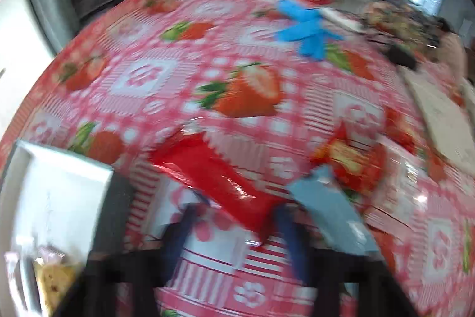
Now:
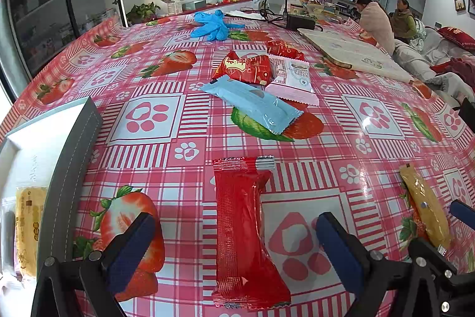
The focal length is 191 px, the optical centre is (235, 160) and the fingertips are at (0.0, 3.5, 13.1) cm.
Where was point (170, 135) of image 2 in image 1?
[233, 262]
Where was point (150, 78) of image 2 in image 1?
[212, 116]
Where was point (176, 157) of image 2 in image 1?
[236, 298]
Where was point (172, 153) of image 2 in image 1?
[231, 292]
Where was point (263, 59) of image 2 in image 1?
[378, 154]
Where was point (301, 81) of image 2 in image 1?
[407, 209]
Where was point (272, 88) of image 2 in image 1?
[375, 215]
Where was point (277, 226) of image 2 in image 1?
out of view
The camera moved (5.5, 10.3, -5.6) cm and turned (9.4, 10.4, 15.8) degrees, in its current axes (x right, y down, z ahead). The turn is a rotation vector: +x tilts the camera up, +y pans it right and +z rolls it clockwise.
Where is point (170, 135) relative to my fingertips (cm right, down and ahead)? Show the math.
Same point in image 1: (233, 262)
Lens distortion: noticeable, but triangulation still works here
With the camera's turn undone = (233, 262) rotated by (-9.4, -10.4, -15.8) degrees = (232, 308)
Disparity in y = 308 − 135 = 173 px
Pixels from centre = 308 − 160 = 148 px
Depth = (focal length × move down − pixels from centre × move ahead) ÷ disparity = (191 × 10.3 − 148 × (-5.6)) ÷ 173 = (1967.3 − (-828.8)) ÷ 173 = 2796.1 ÷ 173 = 16.2 cm
Right of the camera ≈ -5.7 cm
Down from the camera ≈ -2.2 cm
Offset = (right, down, depth) − fingertips = (-5.7, -2.2, 16.2) − (0.0, 3.5, 13.1) = (-5.7, -5.7, 3.1) cm
Between the fingers? no
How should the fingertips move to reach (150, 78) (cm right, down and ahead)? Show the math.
Same point in image 1: (212, 116)
Lens distortion: too large to triangulate
Depth by eye ≈ 21.1 cm
Right of the camera ≈ -10.8 cm
Down from the camera ≈ -10.4 cm
Offset = (right, down, depth) − fingertips = (-10.8, -10.4, 21.1) − (0.0, 3.5, 13.1) = (-10.8, -13.9, 8.0) cm
Between the fingers? no
